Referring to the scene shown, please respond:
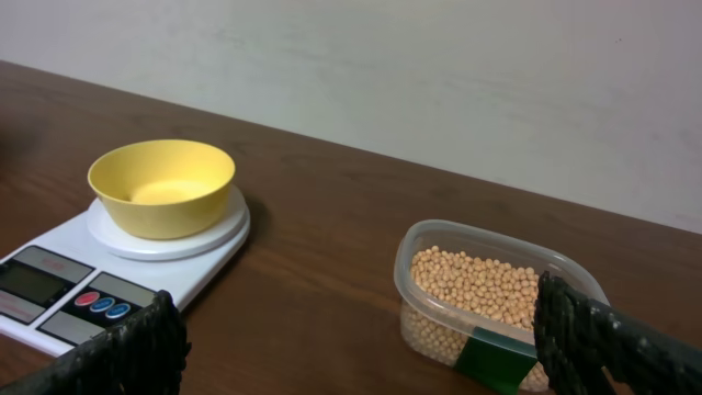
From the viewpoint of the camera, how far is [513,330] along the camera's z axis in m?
0.230

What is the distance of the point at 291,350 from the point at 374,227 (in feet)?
0.641

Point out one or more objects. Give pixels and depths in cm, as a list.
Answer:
- bowl (160,188): 36.3 cm
- scale (65,291): 26.9 cm

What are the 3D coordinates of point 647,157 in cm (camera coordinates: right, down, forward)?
(45.5, -5.8, 53.4)

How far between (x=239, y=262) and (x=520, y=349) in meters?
0.253

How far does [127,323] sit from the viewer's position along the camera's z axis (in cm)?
8.1

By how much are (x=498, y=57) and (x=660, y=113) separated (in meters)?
0.243

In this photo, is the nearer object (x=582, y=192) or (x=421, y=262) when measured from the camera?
(x=421, y=262)

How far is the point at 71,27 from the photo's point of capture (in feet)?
2.233

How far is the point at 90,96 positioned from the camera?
668 mm

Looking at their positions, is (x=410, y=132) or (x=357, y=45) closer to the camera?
(x=357, y=45)

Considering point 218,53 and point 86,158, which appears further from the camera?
point 218,53

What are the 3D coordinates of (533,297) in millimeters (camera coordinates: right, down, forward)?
(152, 84, 289)

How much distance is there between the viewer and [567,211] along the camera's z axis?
0.547m

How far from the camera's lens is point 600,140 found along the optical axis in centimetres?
54.1

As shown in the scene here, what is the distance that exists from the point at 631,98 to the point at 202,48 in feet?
2.265

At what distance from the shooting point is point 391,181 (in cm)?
54.7

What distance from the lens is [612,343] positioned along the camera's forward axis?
6.6cm
